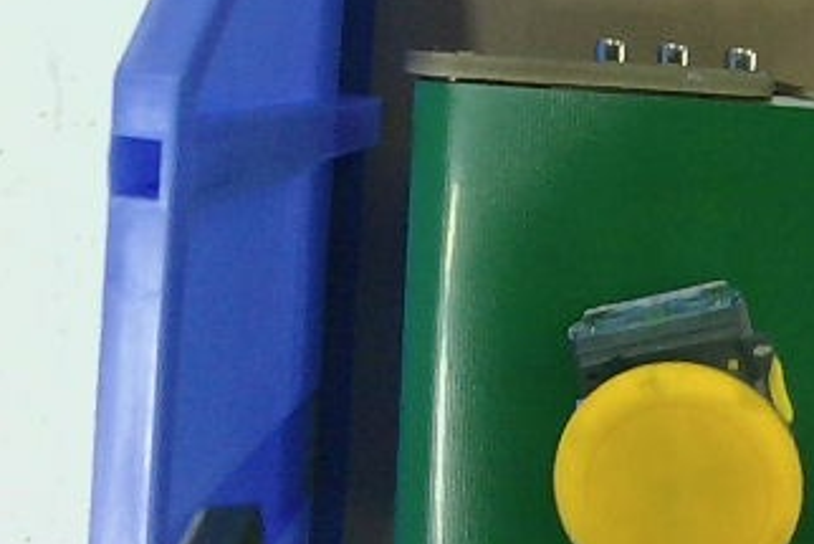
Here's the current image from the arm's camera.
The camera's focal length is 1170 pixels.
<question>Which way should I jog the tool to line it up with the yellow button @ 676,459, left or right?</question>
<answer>Right!</answer>
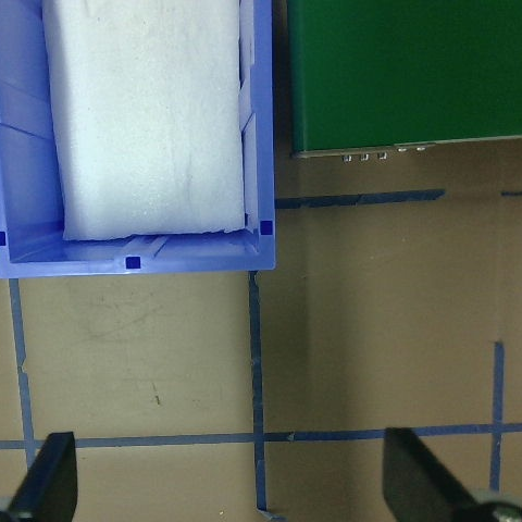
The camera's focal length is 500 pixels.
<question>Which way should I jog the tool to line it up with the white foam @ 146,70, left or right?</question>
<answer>Left!</answer>
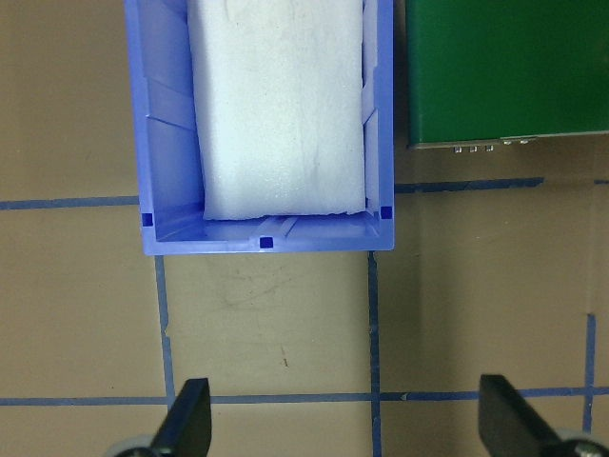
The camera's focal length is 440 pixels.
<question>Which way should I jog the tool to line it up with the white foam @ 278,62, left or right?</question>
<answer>Left!</answer>
